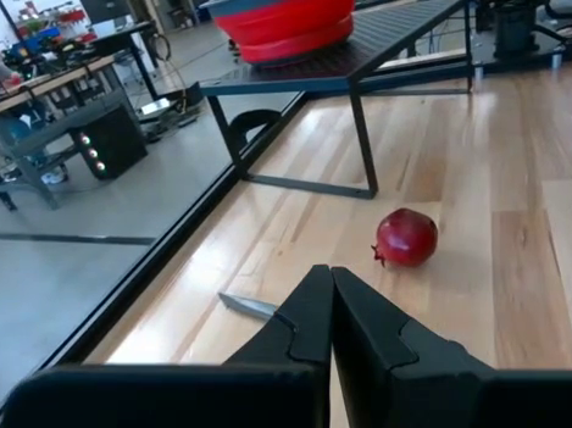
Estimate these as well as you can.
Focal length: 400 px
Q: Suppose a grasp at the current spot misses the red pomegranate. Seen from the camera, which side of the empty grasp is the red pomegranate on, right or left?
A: right
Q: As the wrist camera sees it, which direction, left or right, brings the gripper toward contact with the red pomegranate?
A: right
